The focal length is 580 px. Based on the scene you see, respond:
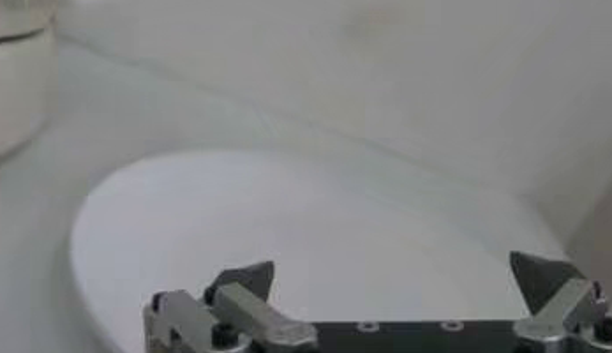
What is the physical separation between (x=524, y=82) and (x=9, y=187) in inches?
22.18

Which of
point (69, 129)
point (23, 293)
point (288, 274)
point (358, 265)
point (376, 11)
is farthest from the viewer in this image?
point (376, 11)

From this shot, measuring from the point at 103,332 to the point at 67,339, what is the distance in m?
0.041

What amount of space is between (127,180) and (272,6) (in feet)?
1.153

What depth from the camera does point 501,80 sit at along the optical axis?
2.280 feet

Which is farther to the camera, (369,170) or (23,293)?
(369,170)

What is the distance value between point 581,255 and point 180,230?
60.2 centimetres

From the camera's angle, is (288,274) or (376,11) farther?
(376,11)

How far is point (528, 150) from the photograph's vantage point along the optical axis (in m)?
0.726

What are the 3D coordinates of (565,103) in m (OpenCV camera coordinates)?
(0.329, -0.092, 0.701)

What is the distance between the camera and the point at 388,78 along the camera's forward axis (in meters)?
0.701

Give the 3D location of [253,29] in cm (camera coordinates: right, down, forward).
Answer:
(-6.1, -17.5, 68.9)

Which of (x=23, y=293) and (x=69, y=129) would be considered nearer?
(x=23, y=293)

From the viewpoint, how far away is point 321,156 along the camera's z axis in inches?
25.03

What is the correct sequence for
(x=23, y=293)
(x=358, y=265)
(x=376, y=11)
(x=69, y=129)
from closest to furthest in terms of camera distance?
1. (x=23, y=293)
2. (x=358, y=265)
3. (x=69, y=129)
4. (x=376, y=11)

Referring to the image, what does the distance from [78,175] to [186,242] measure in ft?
0.359

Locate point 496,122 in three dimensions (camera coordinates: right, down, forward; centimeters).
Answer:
(24.2, -6.8, 71.5)

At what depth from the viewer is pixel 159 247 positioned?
0.366 meters

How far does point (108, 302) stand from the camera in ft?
0.940

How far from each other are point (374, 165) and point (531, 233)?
19.2 centimetres

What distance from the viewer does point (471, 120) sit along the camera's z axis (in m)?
0.716

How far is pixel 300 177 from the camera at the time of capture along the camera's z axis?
50.8 centimetres

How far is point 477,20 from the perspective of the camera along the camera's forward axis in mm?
670
